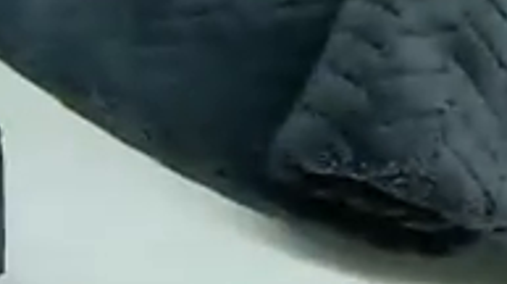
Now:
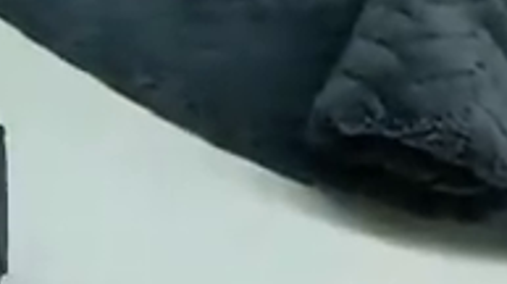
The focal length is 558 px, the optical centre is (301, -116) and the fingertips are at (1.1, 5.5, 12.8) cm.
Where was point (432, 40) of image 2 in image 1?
[401, 76]
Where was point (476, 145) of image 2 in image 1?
[443, 190]
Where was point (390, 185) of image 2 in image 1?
[354, 219]
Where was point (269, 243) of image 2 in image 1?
[230, 277]
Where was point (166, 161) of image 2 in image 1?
[127, 184]
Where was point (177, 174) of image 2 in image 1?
[138, 199]
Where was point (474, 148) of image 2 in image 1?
[441, 193]
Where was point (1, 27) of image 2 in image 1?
out of view
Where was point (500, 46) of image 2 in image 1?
[471, 79]
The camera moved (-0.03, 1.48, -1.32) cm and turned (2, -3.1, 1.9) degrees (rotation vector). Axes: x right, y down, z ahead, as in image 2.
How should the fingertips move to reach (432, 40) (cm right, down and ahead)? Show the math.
In image 1: (401, 76)
Lens distortion: noticeable, but triangulation still works here
Corrected for the turn = (401, 76) rotated by (-2, 3.1, -1.9) degrees = (441, 96)
Disparity in y = 96 - 40 = 56 px
Pixels from centre = 96 - (-116) = 212 px
Depth = (focal length * move down - pixels from centre * move ahead) / disparity = (558 * 1.48 - 212 * (-1.32)) / 56 = (825.84 - (-279.84)) / 56 = 1105.68 / 56 = 19.7 cm
Right of the camera: about 4.9 cm
Down from the camera: about 5.8 cm
Offset = (right, down, depth) - fingertips = (4.9, 5.8, 19.7) - (1.1, 5.5, 12.8) = (3.8, 0.3, 6.9) cm
If I closed now, would that point be between the fingertips? no
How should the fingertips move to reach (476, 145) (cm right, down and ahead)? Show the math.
In image 1: (443, 190)
Lens distortion: too large to triangulate
Depth: about 16.1 cm
Right of the camera: about 5.7 cm
Down from the camera: about 8.5 cm
Offset = (right, down, depth) - fingertips = (5.7, 8.5, 16.1) - (1.1, 5.5, 12.8) = (4.6, 3.0, 3.3) cm
If I closed now, would that point be between the fingertips? no
